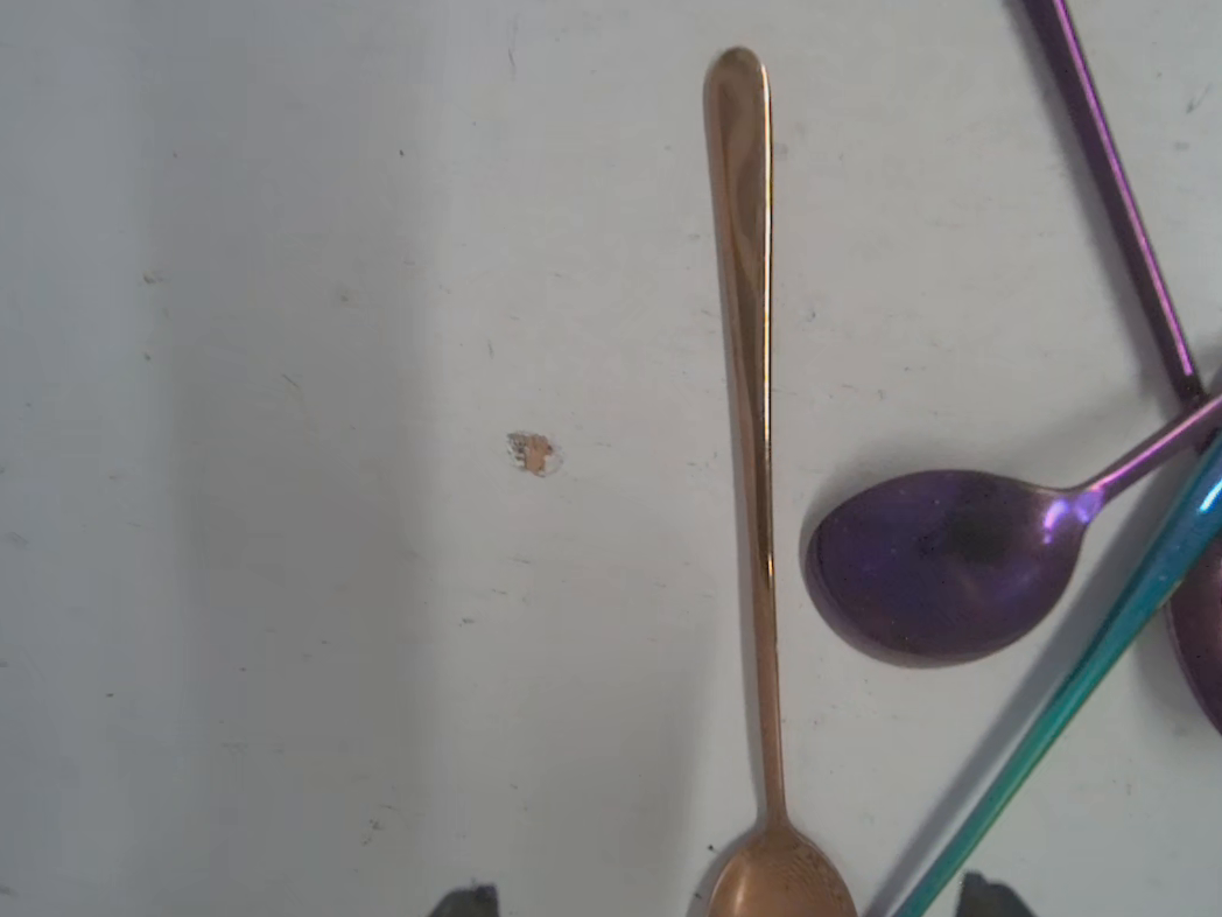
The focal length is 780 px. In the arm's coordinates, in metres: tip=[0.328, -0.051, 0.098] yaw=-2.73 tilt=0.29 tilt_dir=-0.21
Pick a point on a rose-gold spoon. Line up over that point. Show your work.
Rose-gold spoon: at (750, 438)
Where the gripper would land: (776, 595)
Offset right in the picture ≈ -0.006 m
Offset up in the picture ≈ 0.033 m
Picture right, in the arm's axes = (cos(yaw), sin(yaw)) = (cos(-2.73), sin(-2.73)) = (-0.916, -0.400)
Picture up, in the arm's axes = (-sin(yaw), cos(yaw)) = (0.400, -0.916)
Move = offset right × picture right + offset up × picture up = -0.006 × (-0.916, -0.400) + 0.033 × (0.400, -0.916) = (0.019, -0.028) m
New position = tip + move = (0.328, -0.051) + (0.019, -0.028) = (0.347, -0.079) m
Distance to move = √(0.019² + (-0.028)²) = 0.034 m
Lined up to begin with (within 0.02 m)? 0.034 ≥ 0.02, so no
